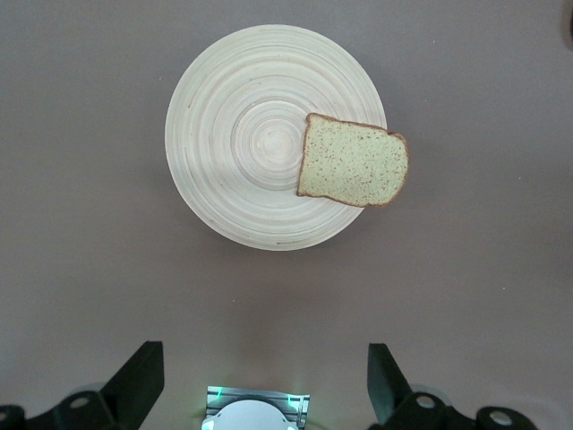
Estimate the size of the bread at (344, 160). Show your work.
Physical size ~ 13.9 cm
Opposite edges: (303, 153), (405, 172)
Size in the image = sqrt((405 - 303)**2 + (172 - 153)**2) = 104 px
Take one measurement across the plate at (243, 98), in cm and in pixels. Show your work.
Physical size ~ 29.7 cm
Opposite edges: (241, 243), (301, 29)
Size in the image = sqrt((301 - 241)**2 + (243 - 29)**2) = 222 px
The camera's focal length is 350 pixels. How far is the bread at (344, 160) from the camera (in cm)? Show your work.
Distance = focal length * physical size / size in the image = 350 * 13.9 / 104 = 46.8 cm
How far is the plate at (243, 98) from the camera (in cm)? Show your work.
Distance = focal length * physical size / size in the image = 350 * 29.7 / 222 = 46.8 cm
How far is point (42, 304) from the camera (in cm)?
59.3
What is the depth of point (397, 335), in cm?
62.0
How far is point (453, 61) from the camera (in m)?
0.469
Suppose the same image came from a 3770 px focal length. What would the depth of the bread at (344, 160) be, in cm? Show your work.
Distance = focal length * physical size / size in the image = 3770 * 13.9 / 104 = 503.9 cm
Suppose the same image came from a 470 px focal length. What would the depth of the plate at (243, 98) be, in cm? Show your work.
Distance = focal length * physical size / size in the image = 470 * 29.7 / 222 = 62.9 cm
